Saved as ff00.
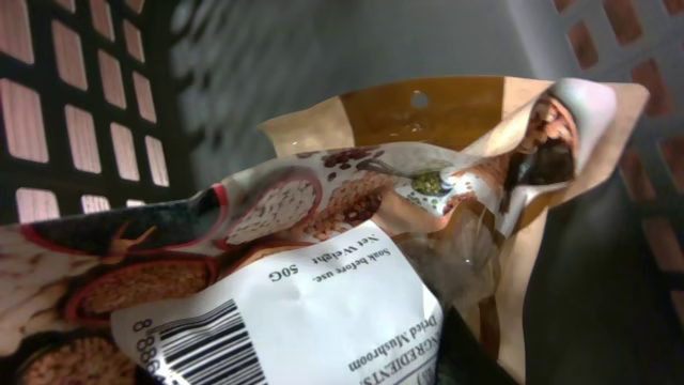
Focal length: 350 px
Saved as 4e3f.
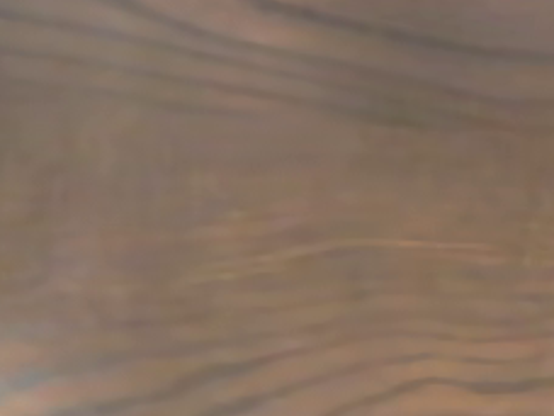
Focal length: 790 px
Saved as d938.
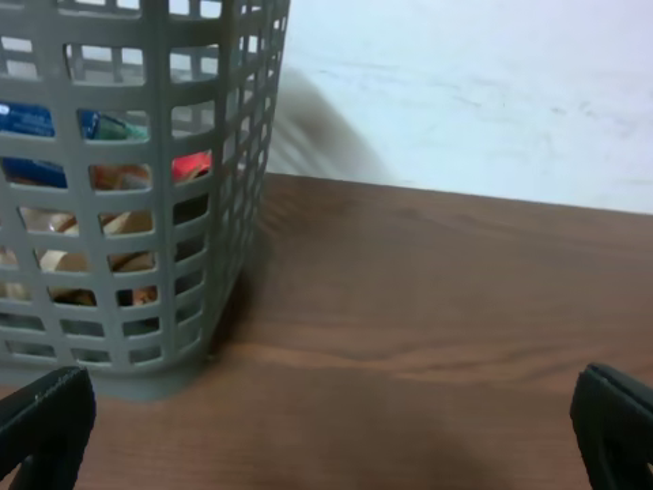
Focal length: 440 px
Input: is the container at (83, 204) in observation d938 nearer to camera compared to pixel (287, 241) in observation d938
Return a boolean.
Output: True
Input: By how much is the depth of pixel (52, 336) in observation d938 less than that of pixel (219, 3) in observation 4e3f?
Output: 9.9 inches.
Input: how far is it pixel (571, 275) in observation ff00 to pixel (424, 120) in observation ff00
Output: ~5.1 inches.
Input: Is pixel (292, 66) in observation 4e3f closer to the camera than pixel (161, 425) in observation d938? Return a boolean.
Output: False
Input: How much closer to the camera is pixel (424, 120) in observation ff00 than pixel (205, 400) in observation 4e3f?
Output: 9.1 inches.
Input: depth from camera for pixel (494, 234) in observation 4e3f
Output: ~19.0 inches.
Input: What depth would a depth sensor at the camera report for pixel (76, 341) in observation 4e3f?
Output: ~16.7 inches.
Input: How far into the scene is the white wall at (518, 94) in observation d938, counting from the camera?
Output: ~21.8 inches.
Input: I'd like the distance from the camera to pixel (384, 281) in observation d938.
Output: ~16.8 inches.
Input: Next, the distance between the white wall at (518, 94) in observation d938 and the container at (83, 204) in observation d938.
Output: ~21.1 inches.
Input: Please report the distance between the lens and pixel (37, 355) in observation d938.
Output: ~9.9 inches.
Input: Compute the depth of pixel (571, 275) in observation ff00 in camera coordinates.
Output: ~8.2 inches.
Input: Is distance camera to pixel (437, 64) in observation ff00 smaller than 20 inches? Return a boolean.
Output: True
